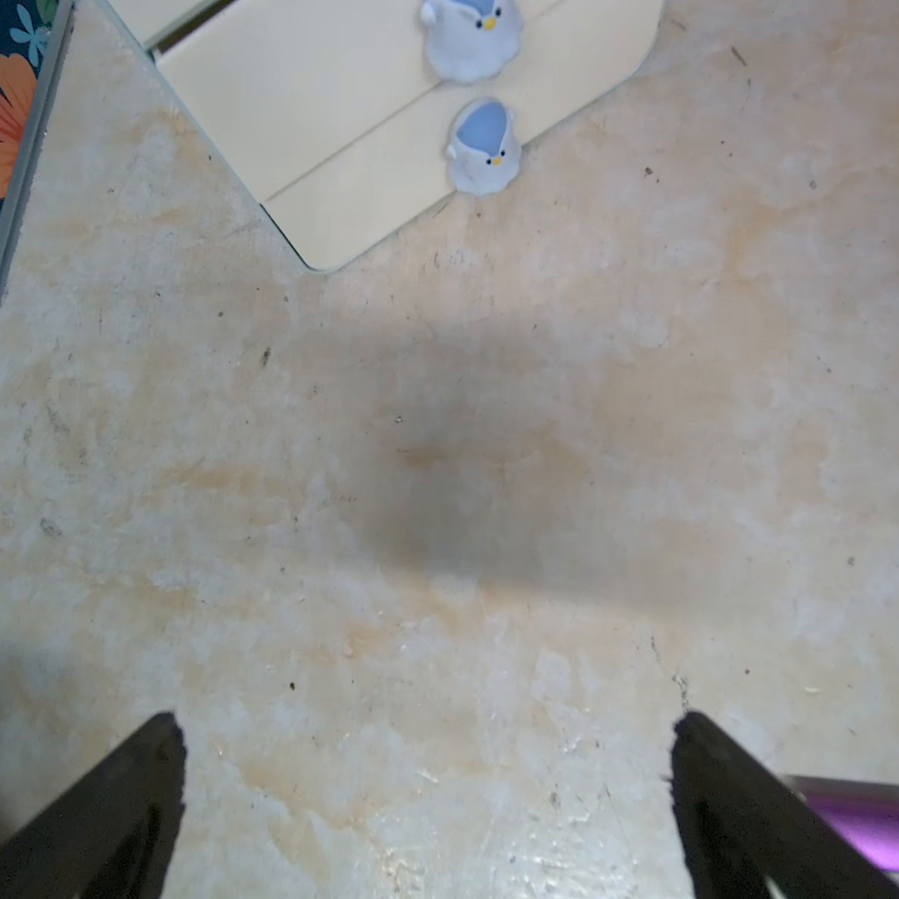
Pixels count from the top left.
[request] I want to know the distance between the gripper fingertips and the purple drive at (870, 825). [inches] Roughly is fine.
[reply] ~6 inches
